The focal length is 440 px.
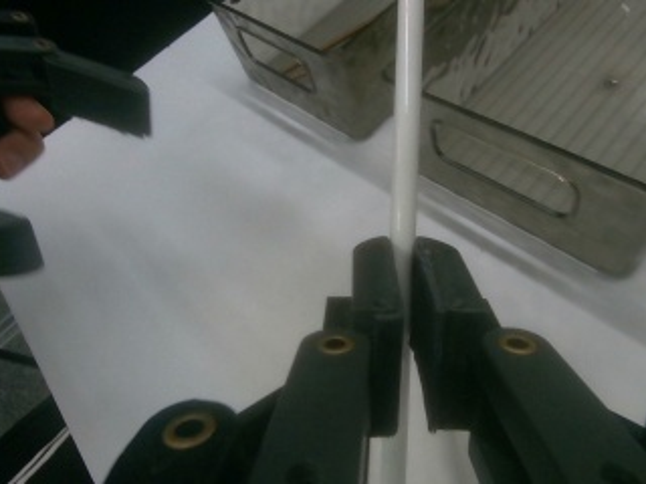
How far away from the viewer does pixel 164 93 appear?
431 millimetres

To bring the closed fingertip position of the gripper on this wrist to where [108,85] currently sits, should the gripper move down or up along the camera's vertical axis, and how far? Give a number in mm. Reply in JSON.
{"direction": "up", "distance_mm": 70}

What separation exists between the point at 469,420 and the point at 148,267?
0.288m

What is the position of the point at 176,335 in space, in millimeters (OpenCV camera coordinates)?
(-90, 58, 282)

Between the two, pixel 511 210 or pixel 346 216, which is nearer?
pixel 511 210

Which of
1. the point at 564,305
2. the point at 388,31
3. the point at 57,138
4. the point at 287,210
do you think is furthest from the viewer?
the point at 57,138

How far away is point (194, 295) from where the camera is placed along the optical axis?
0.967ft

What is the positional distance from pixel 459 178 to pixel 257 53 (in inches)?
7.64

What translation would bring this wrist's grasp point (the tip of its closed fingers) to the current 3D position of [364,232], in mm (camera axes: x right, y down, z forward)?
(8, -12, 167)

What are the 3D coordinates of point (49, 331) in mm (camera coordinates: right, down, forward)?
(-187, 62, 318)

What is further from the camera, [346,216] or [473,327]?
[346,216]

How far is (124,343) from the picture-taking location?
0.959ft

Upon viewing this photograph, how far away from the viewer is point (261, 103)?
379mm

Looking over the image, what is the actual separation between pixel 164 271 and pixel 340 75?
0.177 meters

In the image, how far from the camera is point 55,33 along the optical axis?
0.535 m

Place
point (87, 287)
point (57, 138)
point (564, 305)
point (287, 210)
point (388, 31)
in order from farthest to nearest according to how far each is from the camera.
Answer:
point (57, 138), point (87, 287), point (287, 210), point (388, 31), point (564, 305)

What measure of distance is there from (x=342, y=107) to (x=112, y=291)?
204 mm

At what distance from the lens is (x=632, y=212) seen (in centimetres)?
16.8

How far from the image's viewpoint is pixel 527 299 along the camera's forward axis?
0.732ft

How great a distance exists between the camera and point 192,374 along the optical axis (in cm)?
26.5

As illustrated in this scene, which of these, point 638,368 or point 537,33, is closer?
point 638,368

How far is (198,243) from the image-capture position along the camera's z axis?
1.042 feet

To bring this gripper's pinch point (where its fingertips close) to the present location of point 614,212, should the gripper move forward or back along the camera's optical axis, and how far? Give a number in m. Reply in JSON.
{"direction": "forward", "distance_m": 0.064}

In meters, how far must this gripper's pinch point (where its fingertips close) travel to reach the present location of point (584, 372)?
0.146

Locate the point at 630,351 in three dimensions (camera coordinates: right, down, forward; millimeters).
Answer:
(146, 52, 194)

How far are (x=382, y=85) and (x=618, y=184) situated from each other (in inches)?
6.91

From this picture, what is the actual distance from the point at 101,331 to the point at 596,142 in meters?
0.340
